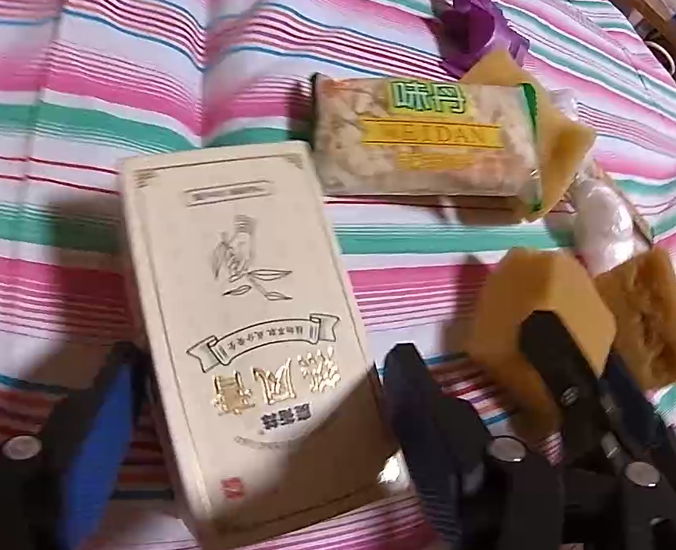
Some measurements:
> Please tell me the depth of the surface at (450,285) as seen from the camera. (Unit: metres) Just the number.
0.213
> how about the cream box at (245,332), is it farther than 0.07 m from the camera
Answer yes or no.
Yes
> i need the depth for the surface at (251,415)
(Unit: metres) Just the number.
0.104
